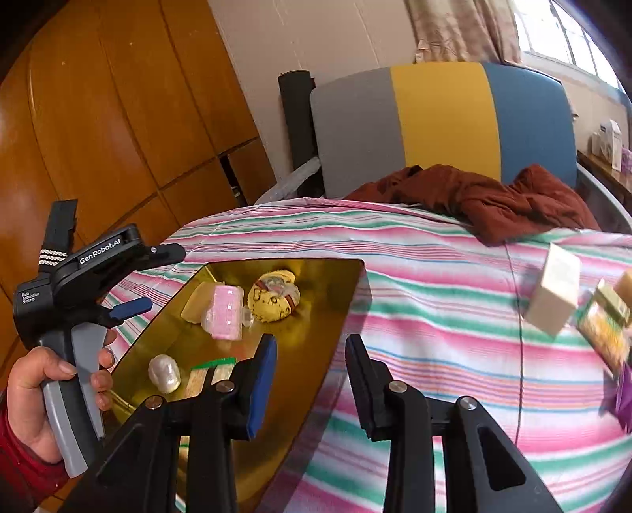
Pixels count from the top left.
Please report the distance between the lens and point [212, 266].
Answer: approximately 383 mm
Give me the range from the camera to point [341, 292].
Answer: approximately 298 mm
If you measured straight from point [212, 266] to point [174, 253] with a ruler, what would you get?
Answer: approximately 202 mm
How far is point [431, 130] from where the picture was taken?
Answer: approximately 682 mm
